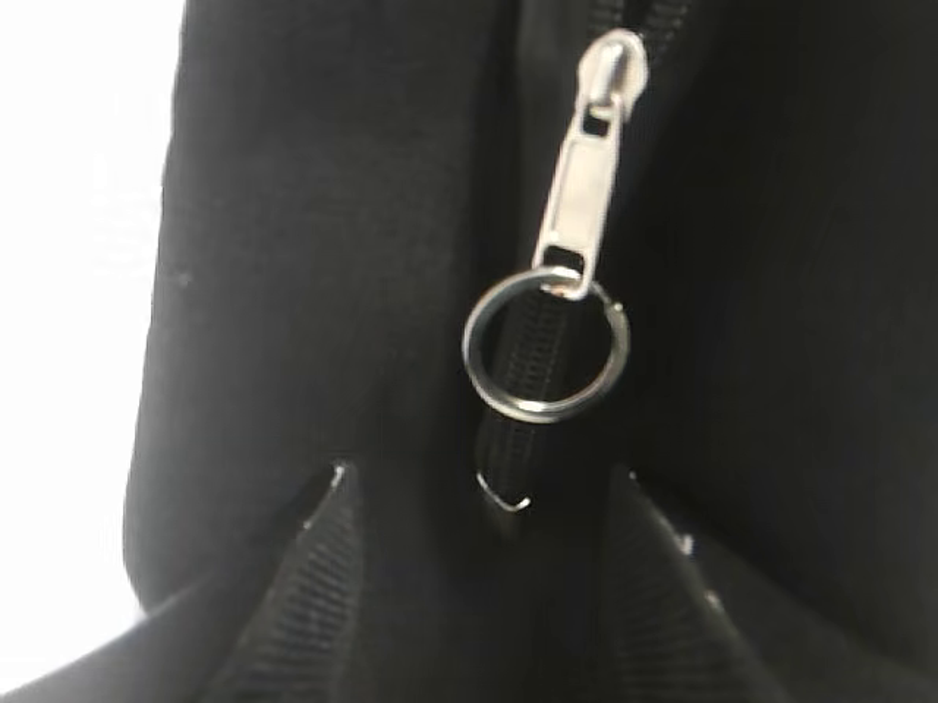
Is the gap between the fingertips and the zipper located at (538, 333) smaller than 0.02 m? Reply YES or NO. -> NO
